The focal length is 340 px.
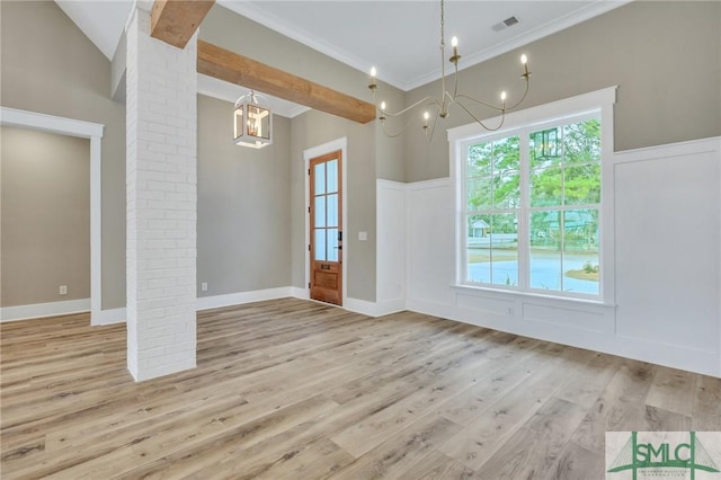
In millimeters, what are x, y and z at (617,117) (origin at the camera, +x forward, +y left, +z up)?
(3268, -2500, 1187)

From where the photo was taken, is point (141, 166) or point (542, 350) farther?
point (542, 350)

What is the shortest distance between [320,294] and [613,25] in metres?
5.07

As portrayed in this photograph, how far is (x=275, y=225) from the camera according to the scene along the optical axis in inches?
245

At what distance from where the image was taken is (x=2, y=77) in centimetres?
379

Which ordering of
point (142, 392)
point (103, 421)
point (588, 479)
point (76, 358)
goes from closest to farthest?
1. point (588, 479)
2. point (103, 421)
3. point (142, 392)
4. point (76, 358)

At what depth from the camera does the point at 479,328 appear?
4.21 meters

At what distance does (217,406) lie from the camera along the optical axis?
2.30 meters

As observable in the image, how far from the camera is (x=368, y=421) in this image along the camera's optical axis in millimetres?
2121

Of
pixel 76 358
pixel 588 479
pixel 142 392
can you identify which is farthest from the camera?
pixel 76 358

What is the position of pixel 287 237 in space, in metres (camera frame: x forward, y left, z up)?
(6.40, 1.38, 0.05)

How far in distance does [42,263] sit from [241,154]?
325 centimetres

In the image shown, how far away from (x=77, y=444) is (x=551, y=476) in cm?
253

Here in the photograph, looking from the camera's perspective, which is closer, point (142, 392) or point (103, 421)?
point (103, 421)

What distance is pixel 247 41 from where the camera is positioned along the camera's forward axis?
3541 mm

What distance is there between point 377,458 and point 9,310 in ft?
18.4

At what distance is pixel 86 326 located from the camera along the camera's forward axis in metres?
4.30

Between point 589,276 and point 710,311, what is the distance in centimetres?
91

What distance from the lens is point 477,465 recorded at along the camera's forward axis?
1.73 meters

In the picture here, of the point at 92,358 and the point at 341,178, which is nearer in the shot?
the point at 92,358

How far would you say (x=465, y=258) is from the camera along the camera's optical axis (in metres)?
4.59

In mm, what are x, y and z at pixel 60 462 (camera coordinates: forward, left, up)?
(1726, 1540, -1141)

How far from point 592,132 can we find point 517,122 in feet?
2.50
